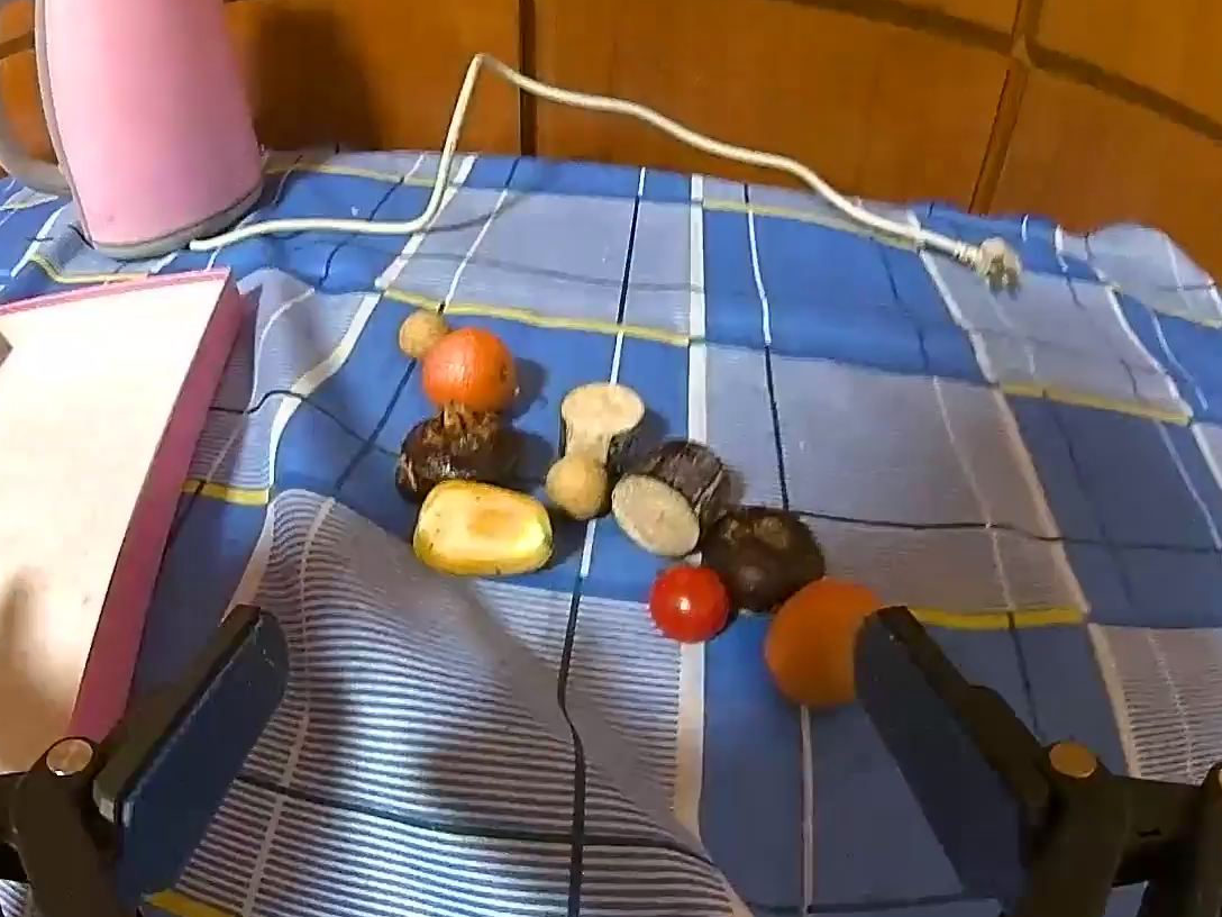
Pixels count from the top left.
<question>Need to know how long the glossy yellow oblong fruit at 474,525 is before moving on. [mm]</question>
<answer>45</answer>
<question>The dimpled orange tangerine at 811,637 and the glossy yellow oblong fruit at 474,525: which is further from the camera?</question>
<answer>glossy yellow oblong fruit</answer>
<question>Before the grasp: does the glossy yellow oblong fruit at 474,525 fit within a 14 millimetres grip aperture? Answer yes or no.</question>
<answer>no</answer>
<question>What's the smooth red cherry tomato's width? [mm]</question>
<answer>26</answer>
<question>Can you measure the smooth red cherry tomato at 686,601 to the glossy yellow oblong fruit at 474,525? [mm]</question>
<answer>73</answer>
